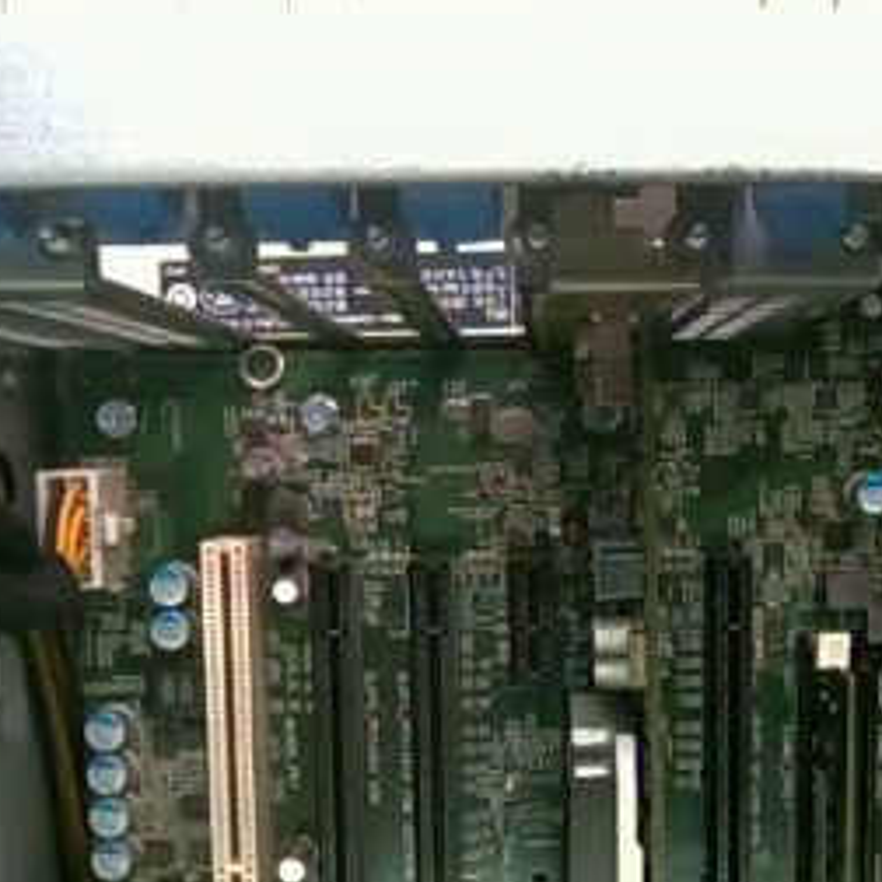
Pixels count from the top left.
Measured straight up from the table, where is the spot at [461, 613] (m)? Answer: 0.000
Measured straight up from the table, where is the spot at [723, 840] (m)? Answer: 0.000
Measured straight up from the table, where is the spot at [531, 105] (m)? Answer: 0.159
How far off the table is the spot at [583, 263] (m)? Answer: 0.117
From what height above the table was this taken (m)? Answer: 0.294
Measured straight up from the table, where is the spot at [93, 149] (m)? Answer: 0.158
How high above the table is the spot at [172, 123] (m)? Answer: 0.158
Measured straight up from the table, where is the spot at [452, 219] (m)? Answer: 0.127
